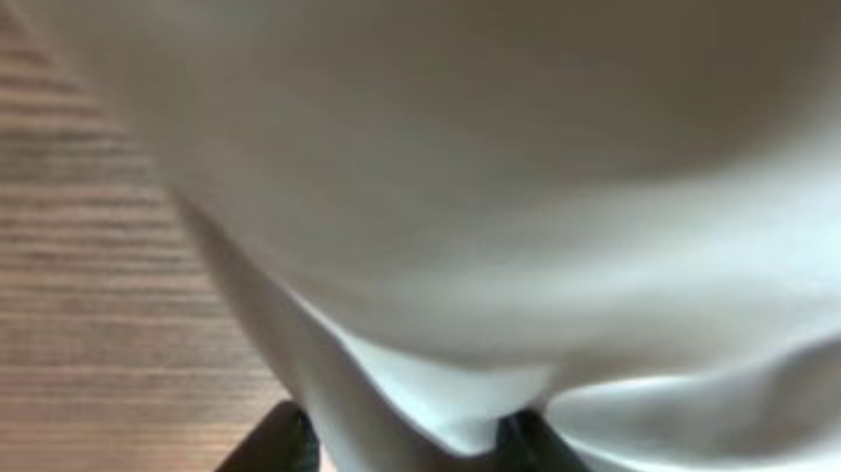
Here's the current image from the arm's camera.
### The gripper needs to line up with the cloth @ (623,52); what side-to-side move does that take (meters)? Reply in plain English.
It comes to 0.025 meters to the right.

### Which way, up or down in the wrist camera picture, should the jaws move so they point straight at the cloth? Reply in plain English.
Should be up.

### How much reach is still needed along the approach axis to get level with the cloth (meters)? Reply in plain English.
Approximately 0.015 meters.

